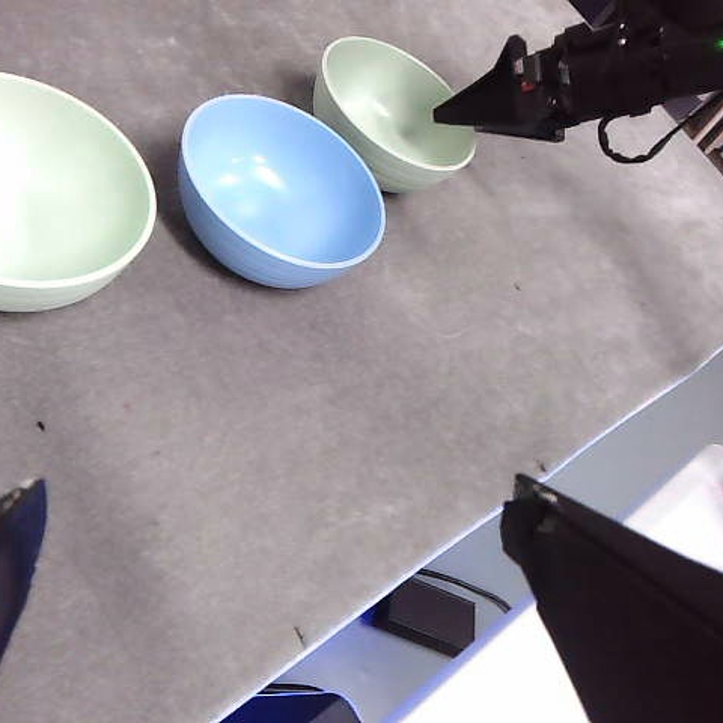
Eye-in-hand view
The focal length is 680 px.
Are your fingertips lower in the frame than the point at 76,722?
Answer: No.
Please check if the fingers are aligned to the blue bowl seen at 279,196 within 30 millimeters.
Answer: Yes.
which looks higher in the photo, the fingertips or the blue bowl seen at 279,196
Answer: The blue bowl seen at 279,196.
